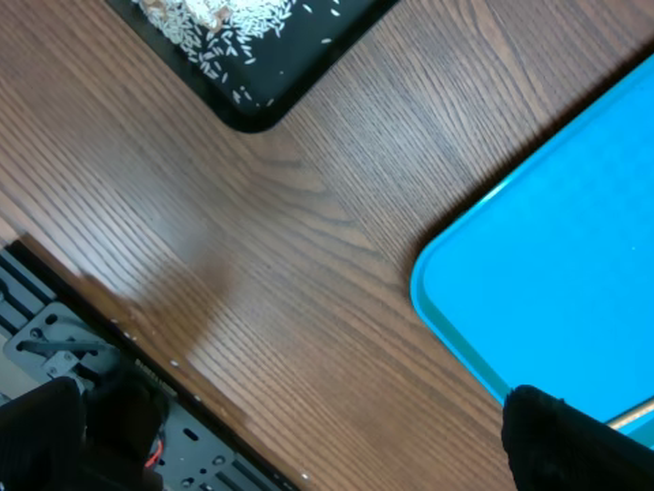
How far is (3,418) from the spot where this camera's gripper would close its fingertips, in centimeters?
5.3

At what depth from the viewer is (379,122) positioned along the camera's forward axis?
0.32 meters

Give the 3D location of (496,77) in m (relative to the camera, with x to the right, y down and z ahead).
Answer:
(0.118, -0.118, 0.318)

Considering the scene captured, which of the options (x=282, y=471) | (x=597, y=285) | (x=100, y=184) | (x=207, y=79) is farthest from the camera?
(x=282, y=471)

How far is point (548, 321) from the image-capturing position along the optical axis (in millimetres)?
384

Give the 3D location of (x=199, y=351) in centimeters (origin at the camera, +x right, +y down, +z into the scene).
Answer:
(-10.9, 9.0, 37.1)

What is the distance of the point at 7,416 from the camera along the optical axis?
2.73 inches

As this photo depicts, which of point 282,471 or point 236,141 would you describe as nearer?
point 236,141

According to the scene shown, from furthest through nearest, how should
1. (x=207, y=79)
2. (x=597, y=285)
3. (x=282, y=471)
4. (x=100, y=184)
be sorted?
1. (x=282, y=471)
2. (x=597, y=285)
3. (x=100, y=184)
4. (x=207, y=79)

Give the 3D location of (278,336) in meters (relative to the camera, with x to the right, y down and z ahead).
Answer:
(-0.041, 0.076, 0.372)

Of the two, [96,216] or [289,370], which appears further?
[289,370]

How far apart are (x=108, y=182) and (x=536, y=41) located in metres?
0.32

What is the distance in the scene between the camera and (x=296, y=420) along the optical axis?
1.319 feet

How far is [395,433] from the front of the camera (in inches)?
16.35

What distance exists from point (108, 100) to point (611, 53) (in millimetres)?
352

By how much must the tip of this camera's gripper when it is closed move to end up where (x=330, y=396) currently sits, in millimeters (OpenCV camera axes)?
(10, 101, 301)

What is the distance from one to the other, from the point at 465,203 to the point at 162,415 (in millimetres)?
293

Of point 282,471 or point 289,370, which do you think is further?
point 282,471

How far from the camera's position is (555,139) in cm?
32.3

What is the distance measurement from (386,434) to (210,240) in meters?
0.24

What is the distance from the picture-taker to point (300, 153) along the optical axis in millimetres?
323

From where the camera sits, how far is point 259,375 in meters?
0.38

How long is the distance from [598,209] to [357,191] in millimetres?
188

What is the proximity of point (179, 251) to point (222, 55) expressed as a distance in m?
0.15

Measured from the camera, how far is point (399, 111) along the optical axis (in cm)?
32.0

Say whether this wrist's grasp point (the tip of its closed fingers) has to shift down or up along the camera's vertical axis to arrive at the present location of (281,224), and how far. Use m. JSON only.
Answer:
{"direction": "up", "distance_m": 0.050}

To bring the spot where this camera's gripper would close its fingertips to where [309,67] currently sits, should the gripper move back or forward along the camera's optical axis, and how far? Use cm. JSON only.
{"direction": "forward", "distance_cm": 20.5}
